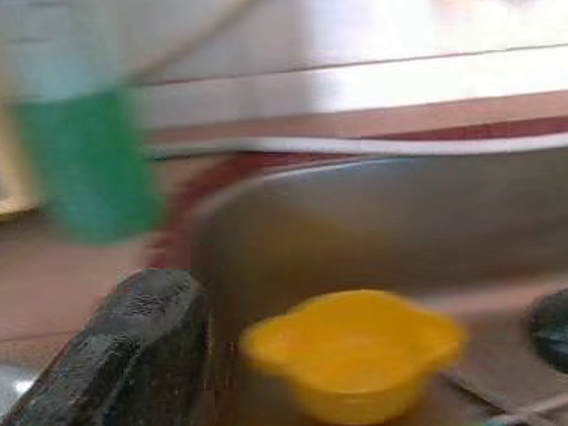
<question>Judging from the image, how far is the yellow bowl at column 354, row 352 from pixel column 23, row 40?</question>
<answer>~27.1 centimeters</answer>
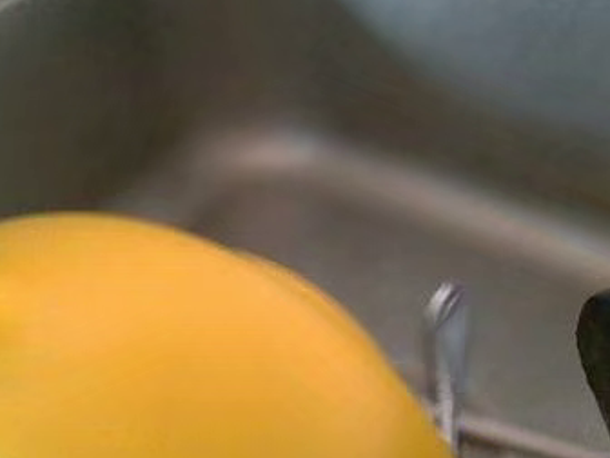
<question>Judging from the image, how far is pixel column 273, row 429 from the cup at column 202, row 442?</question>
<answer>~0.9 centimeters</answer>
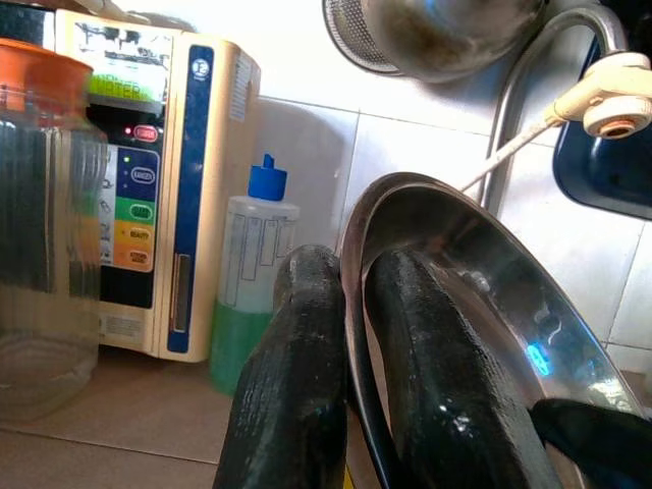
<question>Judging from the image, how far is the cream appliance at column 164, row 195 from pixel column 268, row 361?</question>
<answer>~29.3 centimeters</answer>
